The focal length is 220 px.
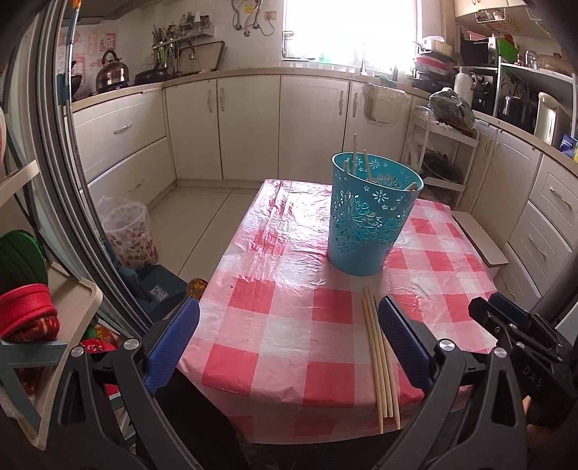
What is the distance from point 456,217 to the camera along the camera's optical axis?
2.657ft

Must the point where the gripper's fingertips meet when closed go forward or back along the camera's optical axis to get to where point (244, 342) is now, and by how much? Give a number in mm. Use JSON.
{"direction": "forward", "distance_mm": 103}

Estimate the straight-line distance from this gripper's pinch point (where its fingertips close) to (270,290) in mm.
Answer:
176

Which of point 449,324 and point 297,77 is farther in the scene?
point 297,77

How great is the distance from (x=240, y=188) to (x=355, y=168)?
1212mm

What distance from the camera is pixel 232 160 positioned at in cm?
131.0

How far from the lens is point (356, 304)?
28.7 centimetres

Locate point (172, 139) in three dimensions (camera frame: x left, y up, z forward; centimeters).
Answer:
(76.1, 63.0, 123.5)

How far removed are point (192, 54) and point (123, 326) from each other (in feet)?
5.866

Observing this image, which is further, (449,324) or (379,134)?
(379,134)

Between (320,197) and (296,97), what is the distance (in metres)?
0.837

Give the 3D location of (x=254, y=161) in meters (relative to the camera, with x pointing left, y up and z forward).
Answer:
(0.202, 0.448, 1.304)

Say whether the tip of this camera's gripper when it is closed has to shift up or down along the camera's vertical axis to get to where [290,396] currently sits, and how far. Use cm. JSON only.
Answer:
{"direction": "down", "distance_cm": 13.0}

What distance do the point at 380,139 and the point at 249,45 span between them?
3.997 ft

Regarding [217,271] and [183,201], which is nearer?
[217,271]

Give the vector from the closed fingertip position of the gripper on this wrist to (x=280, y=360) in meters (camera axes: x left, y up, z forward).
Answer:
(0.007, -0.104, 0.088)

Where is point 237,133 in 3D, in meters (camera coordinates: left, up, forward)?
(0.297, 0.599, 1.196)

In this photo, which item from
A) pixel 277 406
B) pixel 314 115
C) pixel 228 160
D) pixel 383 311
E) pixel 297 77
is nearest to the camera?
pixel 383 311

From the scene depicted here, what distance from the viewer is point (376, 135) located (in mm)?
1091

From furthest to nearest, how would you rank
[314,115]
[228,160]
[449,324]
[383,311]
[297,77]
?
1. [228,160]
2. [314,115]
3. [297,77]
4. [449,324]
5. [383,311]

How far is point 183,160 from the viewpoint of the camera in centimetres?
132.7

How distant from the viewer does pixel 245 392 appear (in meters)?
0.185

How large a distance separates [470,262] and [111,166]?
1.380 m

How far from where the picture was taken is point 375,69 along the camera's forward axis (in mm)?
1239

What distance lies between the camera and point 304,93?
1.015 meters

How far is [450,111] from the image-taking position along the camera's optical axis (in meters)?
0.716

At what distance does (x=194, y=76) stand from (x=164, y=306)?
4.002 ft
